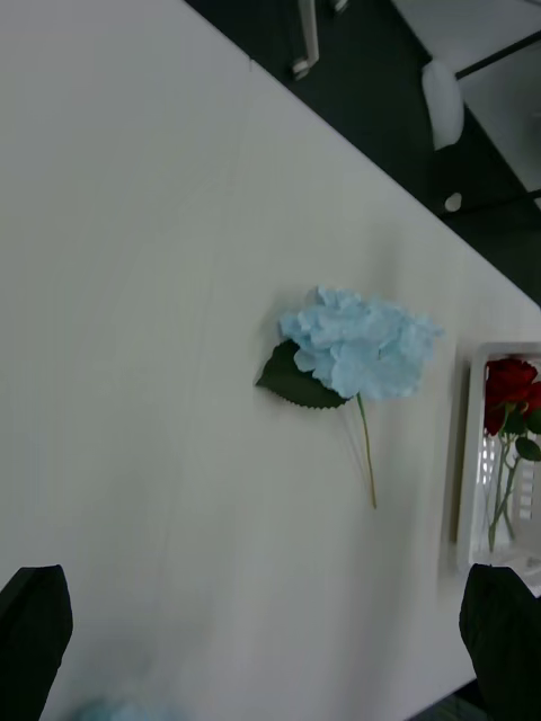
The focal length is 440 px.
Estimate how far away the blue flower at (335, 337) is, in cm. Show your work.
Actual span ≈ 15.1 cm
Edges: (282, 316), (422, 372)
Apparent span = √((422 - 282)² + (372 - 316)²) = 151 px
Depth = focal length × actual span / apparent span = 440 × 15.1 / 151 = 44.0 cm
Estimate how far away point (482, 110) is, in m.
2.31
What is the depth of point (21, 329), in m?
0.30
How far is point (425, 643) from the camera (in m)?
0.64
